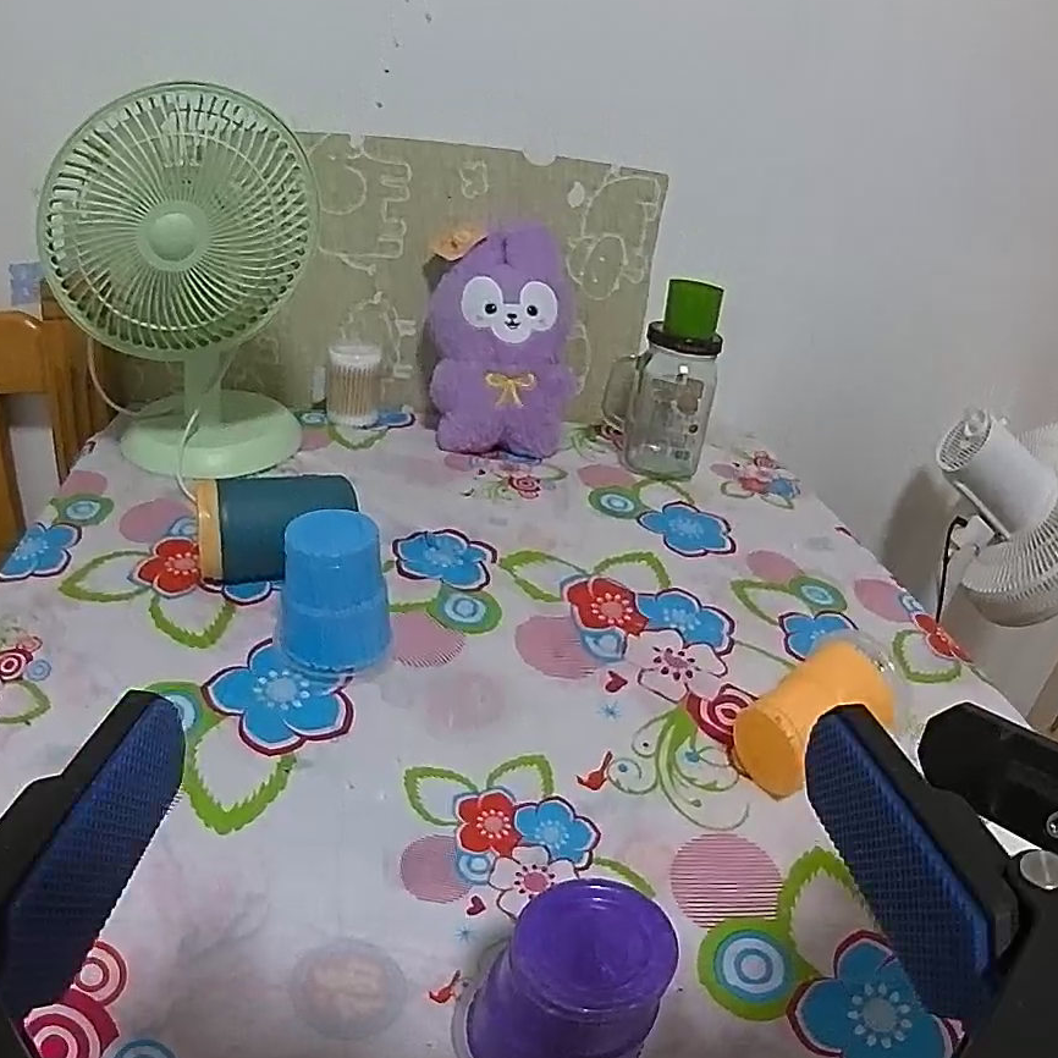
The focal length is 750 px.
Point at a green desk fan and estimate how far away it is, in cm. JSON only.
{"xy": [181, 263], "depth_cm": 49.6}
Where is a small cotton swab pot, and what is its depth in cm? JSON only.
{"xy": [353, 385], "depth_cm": 73.9}
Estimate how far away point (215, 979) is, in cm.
23.8
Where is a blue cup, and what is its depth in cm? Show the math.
Position in the image: (334, 590)
Endpoints: (333, 507), (333, 673)
Size in the image = 673 − 507 = 166 px
Actual size ≈ 9.4 cm
Depth = focal length × actual size / size in the image = 750 × 9.4 / 166 = 42.5 cm
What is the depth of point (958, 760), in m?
0.122
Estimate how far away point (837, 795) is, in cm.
9.7
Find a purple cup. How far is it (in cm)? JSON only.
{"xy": [572, 991], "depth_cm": 18.4}
